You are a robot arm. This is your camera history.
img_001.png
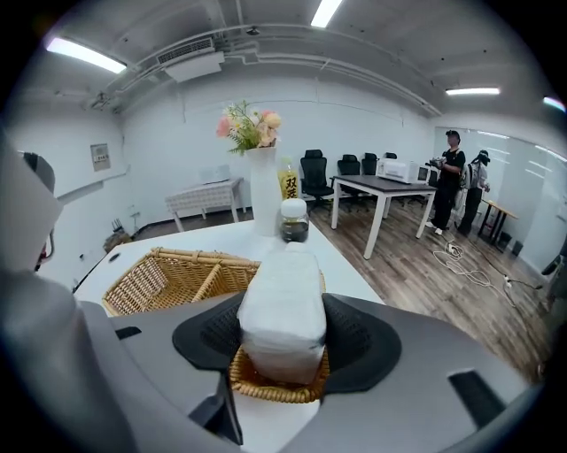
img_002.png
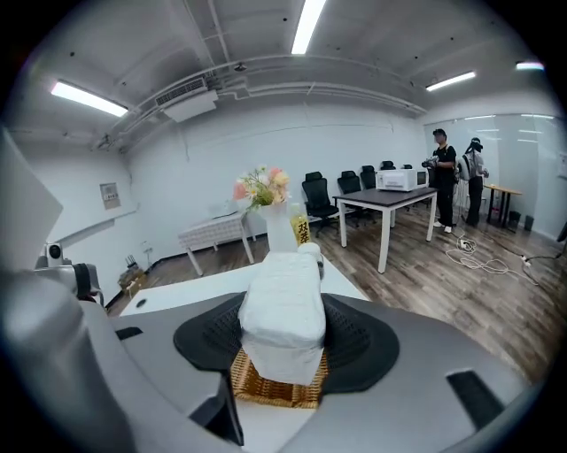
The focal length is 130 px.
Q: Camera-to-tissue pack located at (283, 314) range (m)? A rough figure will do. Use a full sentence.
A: The distance between the lens and the tissue pack located at (283, 314) is 0.07 meters.
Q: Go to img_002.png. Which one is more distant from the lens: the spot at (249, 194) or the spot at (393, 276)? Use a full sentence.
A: Measured from the camera, the farther of the spot at (249, 194) and the spot at (393, 276) is the spot at (393, 276).
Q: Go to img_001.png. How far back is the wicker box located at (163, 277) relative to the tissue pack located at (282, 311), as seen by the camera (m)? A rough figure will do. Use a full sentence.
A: Relative to the camera, the wicker box located at (163, 277) is deeper than the tissue pack located at (282, 311) by 0.13 meters.
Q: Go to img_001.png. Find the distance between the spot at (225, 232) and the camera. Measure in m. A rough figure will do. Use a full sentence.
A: Relative to the camera, the spot at (225, 232) sits at a depth of 0.41 meters.
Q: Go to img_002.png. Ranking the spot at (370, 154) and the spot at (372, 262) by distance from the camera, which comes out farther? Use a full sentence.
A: Of the spot at (370, 154) and the spot at (372, 262), the camera is farther from the spot at (370, 154).
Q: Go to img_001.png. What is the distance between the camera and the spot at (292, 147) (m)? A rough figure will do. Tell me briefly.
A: The depth at the spot at (292, 147) is 2.26 meters.
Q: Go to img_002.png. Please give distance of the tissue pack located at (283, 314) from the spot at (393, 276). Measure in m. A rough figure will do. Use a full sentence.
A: The estimated distance from the spot at (393, 276) to the tissue pack located at (283, 314) is 1.53 meters.
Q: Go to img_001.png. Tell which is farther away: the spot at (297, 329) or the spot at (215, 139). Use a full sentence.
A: Between the spot at (215, 139) and the spot at (297, 329), the one that lies farther from the camera is the spot at (215, 139).
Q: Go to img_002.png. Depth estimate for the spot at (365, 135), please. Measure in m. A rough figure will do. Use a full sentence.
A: The estimated depth of the spot at (365, 135) from the camera is 2.41 meters.
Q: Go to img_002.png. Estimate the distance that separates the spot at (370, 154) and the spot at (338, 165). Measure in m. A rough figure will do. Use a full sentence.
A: In the real scene, the spot at (370, 154) and the spot at (338, 165) are separated by 0.92 meters, point to point.
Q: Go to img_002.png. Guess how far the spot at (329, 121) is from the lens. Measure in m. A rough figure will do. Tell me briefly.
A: The spot at (329, 121) sits 2.27 meters from the camera.
